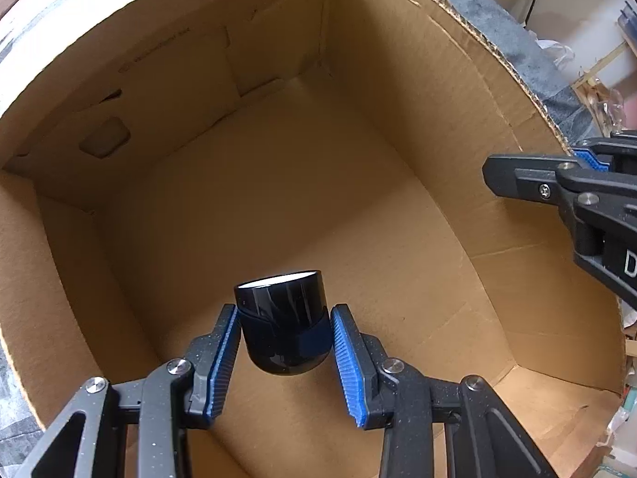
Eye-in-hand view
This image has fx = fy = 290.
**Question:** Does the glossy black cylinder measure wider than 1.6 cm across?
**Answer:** Yes.

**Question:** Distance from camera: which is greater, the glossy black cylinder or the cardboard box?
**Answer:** cardboard box

